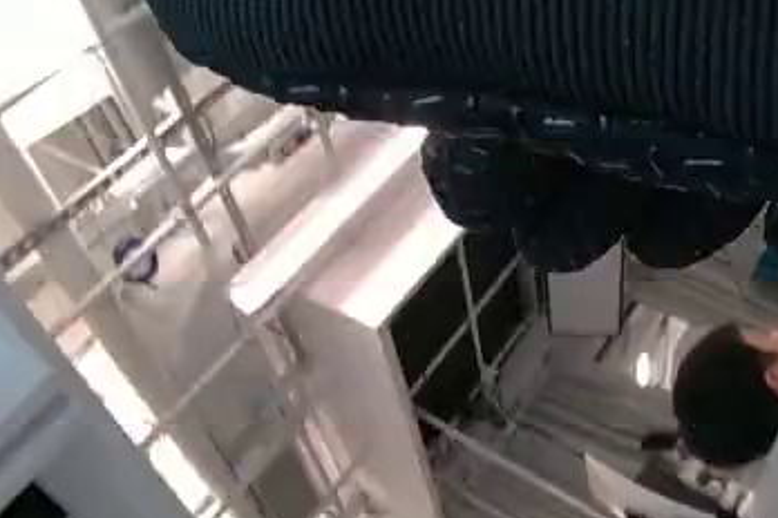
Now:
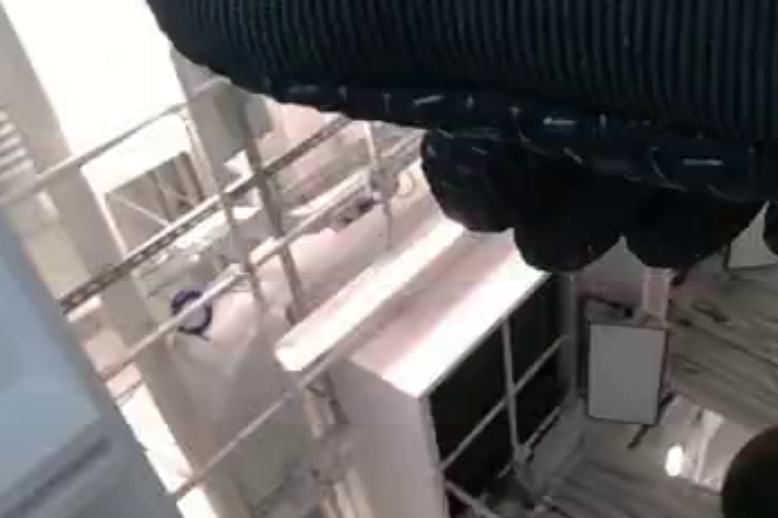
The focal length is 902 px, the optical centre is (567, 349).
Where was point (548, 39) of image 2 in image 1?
on the gripper
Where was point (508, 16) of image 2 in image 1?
on the gripper
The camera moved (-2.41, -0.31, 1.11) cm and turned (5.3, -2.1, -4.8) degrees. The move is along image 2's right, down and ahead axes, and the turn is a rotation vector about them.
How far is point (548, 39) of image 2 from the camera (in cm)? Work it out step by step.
In image 1: it moves with the camera, so can't triangulate
Depth ≈ 7.0 cm
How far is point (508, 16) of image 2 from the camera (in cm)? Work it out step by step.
In image 1: it moves with the camera, so can't triangulate
Depth ≈ 7.1 cm
